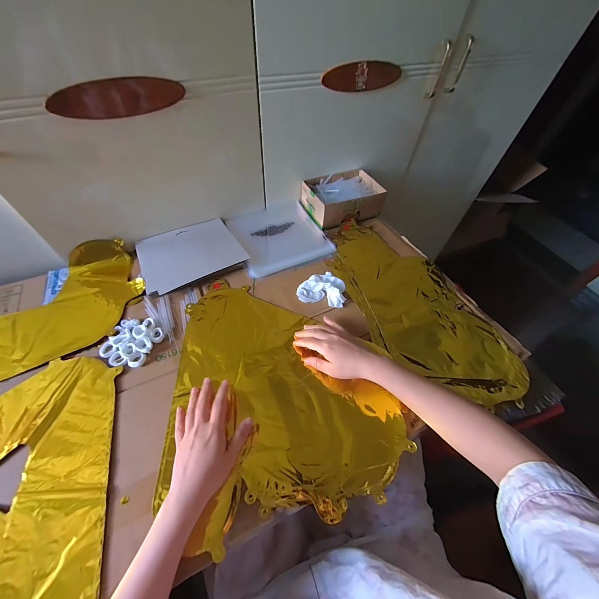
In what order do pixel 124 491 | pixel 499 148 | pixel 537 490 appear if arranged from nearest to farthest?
pixel 537 490
pixel 124 491
pixel 499 148

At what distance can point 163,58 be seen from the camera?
895 mm

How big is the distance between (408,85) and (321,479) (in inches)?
33.15

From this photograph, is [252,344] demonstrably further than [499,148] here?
No

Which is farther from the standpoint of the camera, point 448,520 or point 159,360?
point 448,520

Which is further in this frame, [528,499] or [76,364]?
[76,364]

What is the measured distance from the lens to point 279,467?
36.8 cm

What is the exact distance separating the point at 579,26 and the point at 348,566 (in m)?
1.365

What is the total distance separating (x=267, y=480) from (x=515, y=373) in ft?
1.521

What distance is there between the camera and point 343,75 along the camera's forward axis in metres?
0.536

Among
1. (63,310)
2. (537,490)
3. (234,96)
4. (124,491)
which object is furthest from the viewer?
(234,96)

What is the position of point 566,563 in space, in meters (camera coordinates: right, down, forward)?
(0.223, 0.220, 0.219)

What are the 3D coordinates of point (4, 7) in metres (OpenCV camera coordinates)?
(-0.756, -0.747, 0.669)

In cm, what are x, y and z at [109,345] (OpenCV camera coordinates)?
(-32.6, 7.8, 44.9)

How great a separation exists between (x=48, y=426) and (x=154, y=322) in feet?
0.650

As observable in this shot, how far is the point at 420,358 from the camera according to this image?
0.470 metres

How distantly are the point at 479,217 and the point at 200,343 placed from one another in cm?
164.0

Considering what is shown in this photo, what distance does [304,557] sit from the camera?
44.8cm

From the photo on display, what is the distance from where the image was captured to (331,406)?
41.7 centimetres

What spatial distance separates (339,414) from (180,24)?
122.3cm

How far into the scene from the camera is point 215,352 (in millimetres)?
453

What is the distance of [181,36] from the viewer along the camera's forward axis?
33.87 inches

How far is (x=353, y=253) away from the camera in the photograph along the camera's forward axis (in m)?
0.623
